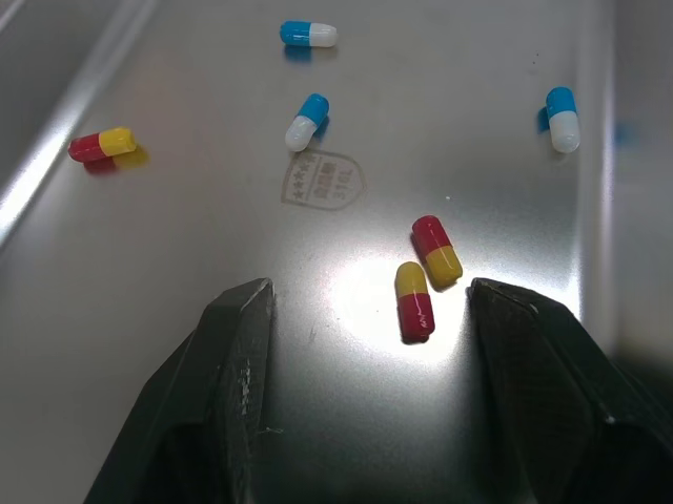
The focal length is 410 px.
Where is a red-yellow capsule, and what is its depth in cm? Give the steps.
Position in the image: (414, 307)
Endpoints: (407, 263), (420, 342)
Span in the image = √((420 − 407)² + (342 − 263)²) = 80 px
True span ≈ 2.0 cm
Depth = focal length × true span ÷ span in the image = 410 × 2.0 ÷ 80 = 10.2 cm
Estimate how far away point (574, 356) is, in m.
0.07
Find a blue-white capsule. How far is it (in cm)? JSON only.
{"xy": [313, 110], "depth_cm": 12.1}
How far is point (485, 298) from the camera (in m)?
0.10
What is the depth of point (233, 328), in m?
0.07
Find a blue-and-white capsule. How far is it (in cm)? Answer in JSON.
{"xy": [562, 110], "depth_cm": 11.6}
